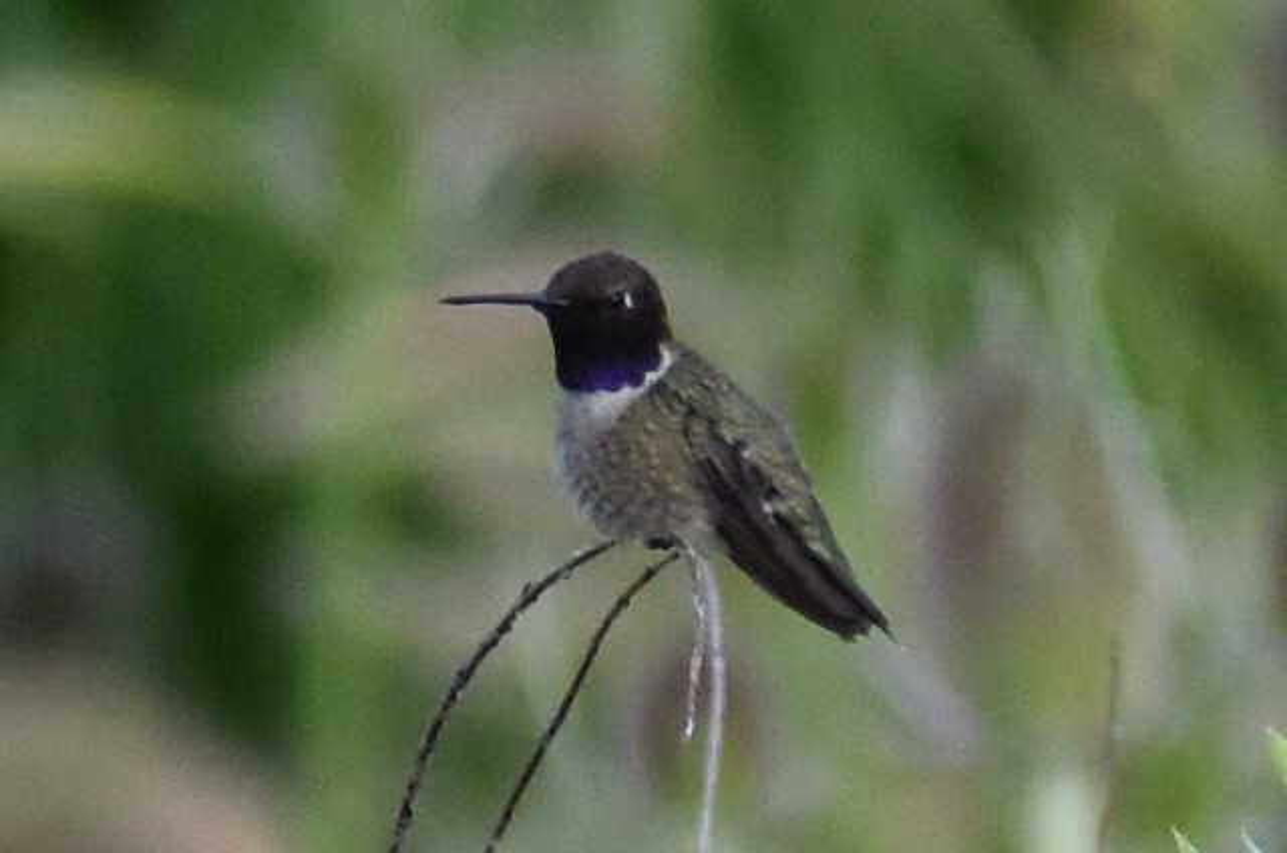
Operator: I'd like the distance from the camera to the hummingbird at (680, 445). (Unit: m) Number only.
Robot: 0.474
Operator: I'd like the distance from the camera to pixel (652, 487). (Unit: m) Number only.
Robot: 0.472
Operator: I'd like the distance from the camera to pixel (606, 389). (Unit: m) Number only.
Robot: 0.472
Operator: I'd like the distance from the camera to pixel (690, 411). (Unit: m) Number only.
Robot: 0.476
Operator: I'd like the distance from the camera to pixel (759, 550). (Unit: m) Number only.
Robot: 0.462
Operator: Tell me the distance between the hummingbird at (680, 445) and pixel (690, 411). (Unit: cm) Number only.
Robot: 0.6
